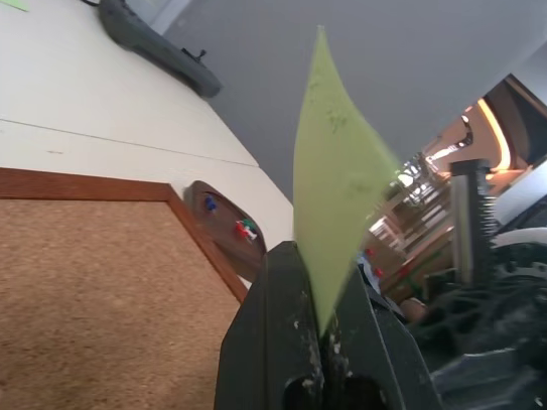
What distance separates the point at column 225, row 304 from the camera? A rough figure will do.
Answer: I'd say 25 cm.
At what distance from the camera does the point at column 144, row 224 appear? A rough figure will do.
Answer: Maybe 24 cm.
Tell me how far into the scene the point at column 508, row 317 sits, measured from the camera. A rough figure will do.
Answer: Roughly 10 cm.
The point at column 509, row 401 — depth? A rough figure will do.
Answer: The depth is 9 cm.
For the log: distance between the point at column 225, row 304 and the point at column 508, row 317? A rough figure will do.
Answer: About 17 cm.
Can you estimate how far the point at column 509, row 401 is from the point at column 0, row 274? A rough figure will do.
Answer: Approximately 17 cm.
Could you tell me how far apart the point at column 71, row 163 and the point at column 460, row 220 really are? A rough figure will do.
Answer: roughly 22 cm
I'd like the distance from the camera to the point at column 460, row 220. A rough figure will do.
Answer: Somewhere near 14 cm.
